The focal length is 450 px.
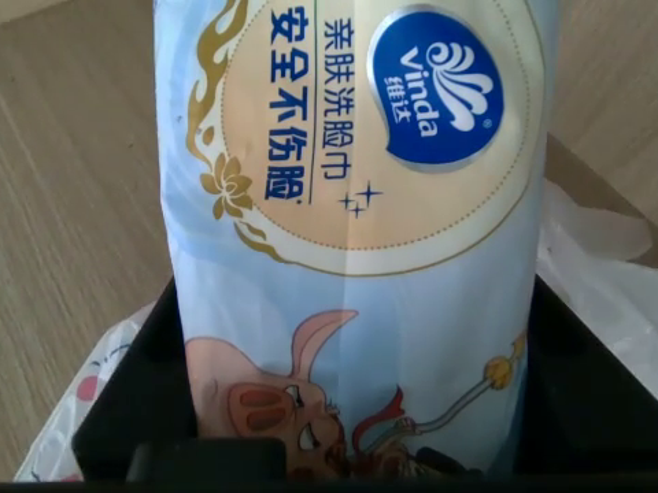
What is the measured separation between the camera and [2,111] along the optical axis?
0.330 metres

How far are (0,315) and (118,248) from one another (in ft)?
0.261

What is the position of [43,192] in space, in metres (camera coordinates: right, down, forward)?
(-0.203, -0.039, 0.303)

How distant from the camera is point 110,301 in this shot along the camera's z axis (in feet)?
0.897

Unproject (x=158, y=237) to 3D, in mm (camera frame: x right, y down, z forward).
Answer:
(-118, -6, 301)

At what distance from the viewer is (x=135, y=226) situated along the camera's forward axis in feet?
0.989

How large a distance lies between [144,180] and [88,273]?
80mm

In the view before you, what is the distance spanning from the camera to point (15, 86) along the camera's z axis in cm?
34.3

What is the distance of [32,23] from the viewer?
0.375 m

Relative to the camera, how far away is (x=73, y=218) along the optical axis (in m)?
0.298

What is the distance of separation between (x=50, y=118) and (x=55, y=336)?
0.587 ft

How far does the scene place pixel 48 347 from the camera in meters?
0.257

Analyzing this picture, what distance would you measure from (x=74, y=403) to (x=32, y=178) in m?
0.191

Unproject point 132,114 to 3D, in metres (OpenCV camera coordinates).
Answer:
(-0.157, -0.106, 0.345)

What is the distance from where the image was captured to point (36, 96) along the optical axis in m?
0.341

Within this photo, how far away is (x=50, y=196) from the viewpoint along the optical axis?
0.994ft

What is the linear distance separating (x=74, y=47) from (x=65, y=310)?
0.242 meters
